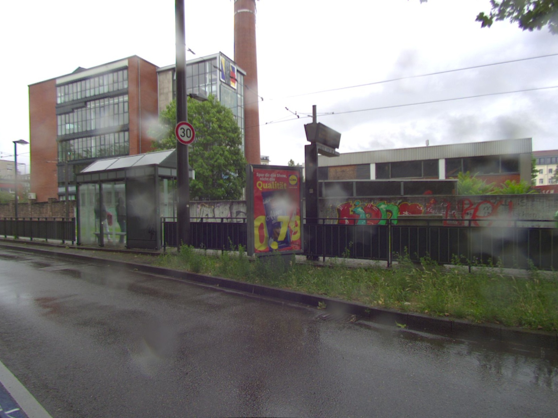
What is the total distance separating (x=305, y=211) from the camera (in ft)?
26.1

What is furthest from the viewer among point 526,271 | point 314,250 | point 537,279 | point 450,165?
point 450,165

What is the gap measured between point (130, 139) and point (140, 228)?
99.4 feet

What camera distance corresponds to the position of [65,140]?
4111 cm

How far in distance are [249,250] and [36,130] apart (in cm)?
4935

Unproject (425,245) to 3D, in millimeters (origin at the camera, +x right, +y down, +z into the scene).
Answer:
(2854, 693, 6998)

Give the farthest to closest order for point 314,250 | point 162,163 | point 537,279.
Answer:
point 162,163, point 314,250, point 537,279

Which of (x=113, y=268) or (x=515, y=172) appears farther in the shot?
(x=515, y=172)

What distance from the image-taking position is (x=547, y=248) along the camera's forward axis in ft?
20.3

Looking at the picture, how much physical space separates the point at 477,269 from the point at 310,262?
10.7 ft

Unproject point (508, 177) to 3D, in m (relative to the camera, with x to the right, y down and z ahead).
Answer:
(12.94, -1.75, 20.46)

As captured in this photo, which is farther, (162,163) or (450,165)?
(450,165)

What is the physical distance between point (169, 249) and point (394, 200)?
11.5 metres

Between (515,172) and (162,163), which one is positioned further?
(515,172)

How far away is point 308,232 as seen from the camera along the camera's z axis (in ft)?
26.4

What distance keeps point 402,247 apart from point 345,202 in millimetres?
10246

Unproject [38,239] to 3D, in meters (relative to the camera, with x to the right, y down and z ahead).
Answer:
(-9.96, 1.23, 13.87)

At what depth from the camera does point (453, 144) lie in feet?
70.6

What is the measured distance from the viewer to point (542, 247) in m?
6.21

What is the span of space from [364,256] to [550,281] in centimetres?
302

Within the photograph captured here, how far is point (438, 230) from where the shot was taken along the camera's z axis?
6910mm

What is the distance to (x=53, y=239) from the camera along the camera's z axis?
13.2m

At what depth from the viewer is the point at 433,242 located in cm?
692
